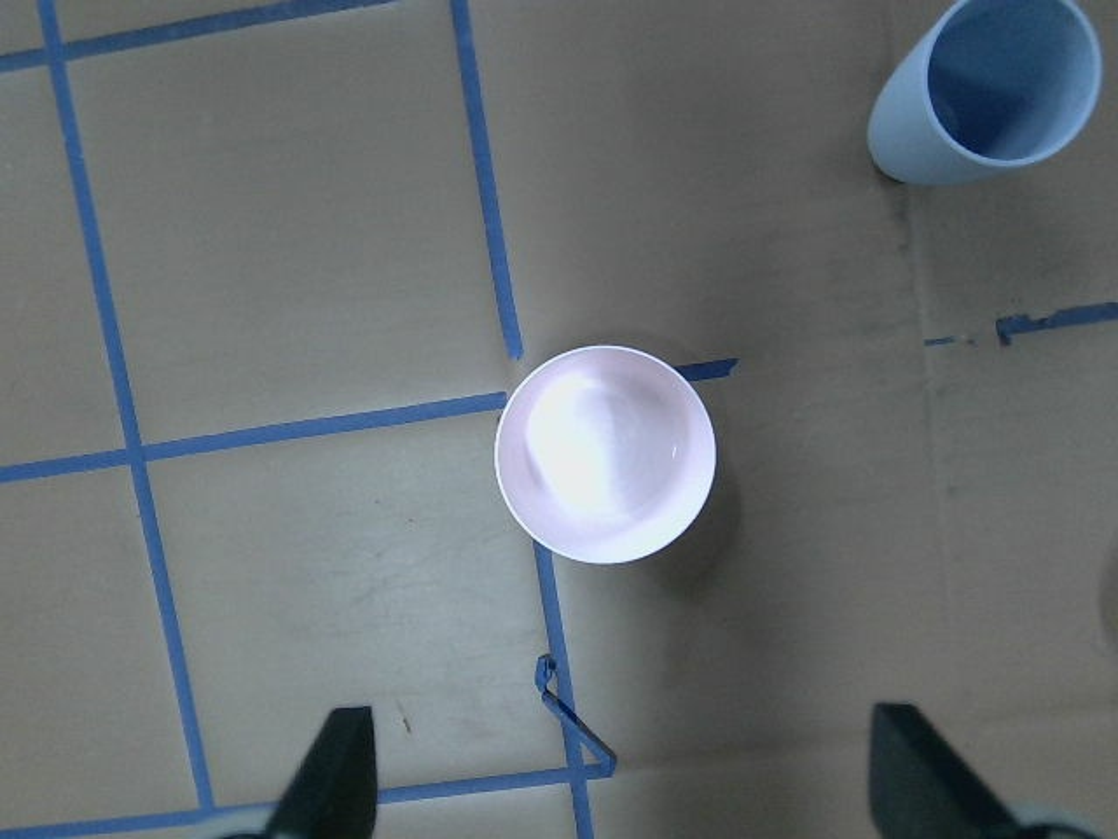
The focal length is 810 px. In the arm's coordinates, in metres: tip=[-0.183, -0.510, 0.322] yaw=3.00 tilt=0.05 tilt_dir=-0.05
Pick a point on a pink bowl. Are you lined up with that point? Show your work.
Pink bowl: pixel (605, 453)
Where the gripper would land: (610, 460)
Error right in the image ≈ -0.004 m
Error up in the image ≈ 0.004 m
Image right, in the arm's axes = (cos(yaw), sin(yaw)) = (cos(3.00), sin(3.00)) = (-0.990, 0.141)
Image up, in the arm's axes = (-sin(yaw), cos(yaw)) = (-0.141, -0.990)
Move = error right · image right + error up · image up = -0.004 · (-0.990, 0.141) + 0.004 · (-0.141, -0.990) = (0.003, -0.005) m
Target = tip + move = (-0.183, -0.510) + (0.003, -0.005) = (-0.180, -0.515) m
Length of the move = √(0.003² + (-0.005)²) = 0.006 m
Lined up (within 0.02 m)? 0.006 < 0.02, so yes
